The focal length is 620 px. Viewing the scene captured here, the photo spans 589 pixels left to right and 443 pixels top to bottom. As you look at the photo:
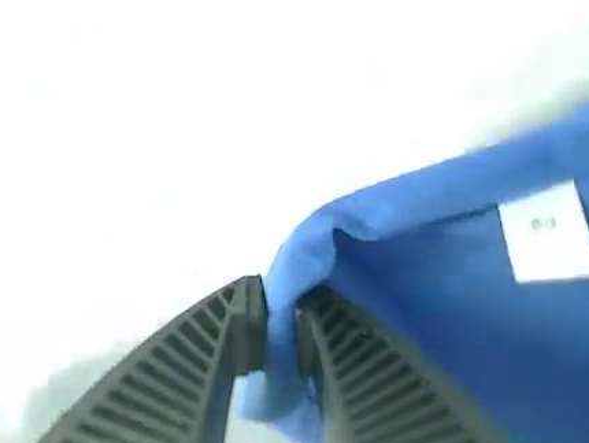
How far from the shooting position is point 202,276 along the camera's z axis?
614mm

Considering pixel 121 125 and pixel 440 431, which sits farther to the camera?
pixel 121 125

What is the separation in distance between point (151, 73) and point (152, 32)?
0.033 metres

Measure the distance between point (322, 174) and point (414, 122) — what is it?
0.303ft

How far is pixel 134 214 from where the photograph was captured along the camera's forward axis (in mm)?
553

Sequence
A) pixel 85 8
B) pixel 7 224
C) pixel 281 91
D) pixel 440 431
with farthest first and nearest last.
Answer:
pixel 7 224, pixel 281 91, pixel 85 8, pixel 440 431

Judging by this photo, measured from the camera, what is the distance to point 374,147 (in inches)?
21.20

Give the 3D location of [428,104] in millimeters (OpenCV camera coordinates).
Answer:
(113, -99, 517)

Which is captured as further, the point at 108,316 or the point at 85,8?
the point at 108,316

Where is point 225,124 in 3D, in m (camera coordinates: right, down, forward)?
(-0.057, -0.079, 0.503)

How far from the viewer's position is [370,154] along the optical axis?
1.779ft

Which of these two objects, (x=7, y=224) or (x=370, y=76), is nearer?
(x=370, y=76)

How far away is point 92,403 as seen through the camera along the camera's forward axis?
0.311ft

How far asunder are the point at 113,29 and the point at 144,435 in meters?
0.401

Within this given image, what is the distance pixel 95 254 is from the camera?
0.578 metres

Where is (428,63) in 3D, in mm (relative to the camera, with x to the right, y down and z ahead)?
(108, -127, 491)

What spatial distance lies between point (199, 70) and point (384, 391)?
0.403 meters

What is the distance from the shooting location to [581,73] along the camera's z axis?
0.516m

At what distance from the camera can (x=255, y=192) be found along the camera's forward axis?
21.82 inches

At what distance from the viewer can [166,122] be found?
0.494 metres

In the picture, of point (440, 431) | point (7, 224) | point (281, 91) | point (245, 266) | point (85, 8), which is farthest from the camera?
point (245, 266)

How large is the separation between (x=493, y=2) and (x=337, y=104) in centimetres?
14.4

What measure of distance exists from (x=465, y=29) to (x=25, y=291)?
461 millimetres
